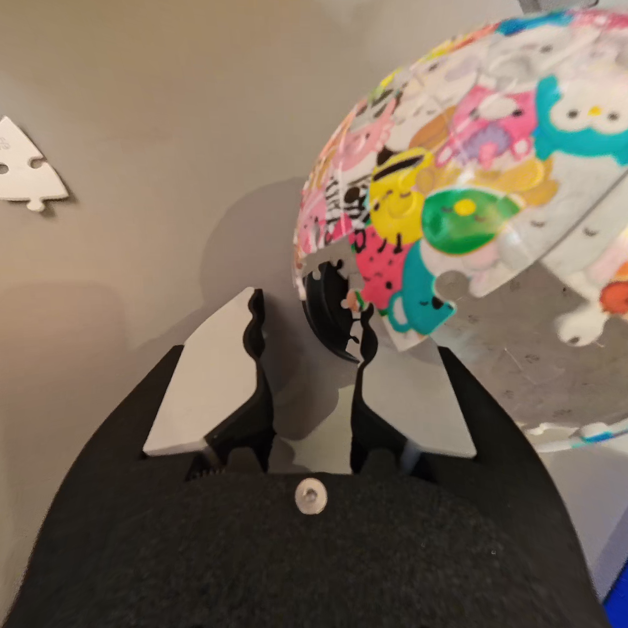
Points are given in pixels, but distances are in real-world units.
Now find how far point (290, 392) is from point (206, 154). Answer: 14.1 cm.
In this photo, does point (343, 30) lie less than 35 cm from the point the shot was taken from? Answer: Yes.
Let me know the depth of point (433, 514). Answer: 4.7 cm.
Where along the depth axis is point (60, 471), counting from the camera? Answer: 11.9 cm.
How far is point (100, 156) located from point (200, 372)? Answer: 13.2 cm.
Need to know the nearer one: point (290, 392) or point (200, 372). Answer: Point (200, 372).
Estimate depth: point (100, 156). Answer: 13.2 cm.
